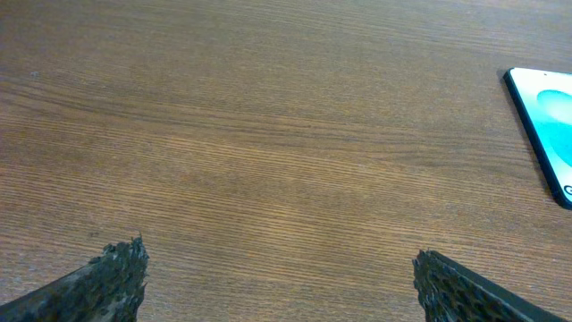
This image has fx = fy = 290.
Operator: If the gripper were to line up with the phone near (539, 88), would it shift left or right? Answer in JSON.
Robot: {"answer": "right"}
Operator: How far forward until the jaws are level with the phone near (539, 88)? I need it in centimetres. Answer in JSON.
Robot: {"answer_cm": 21.6}
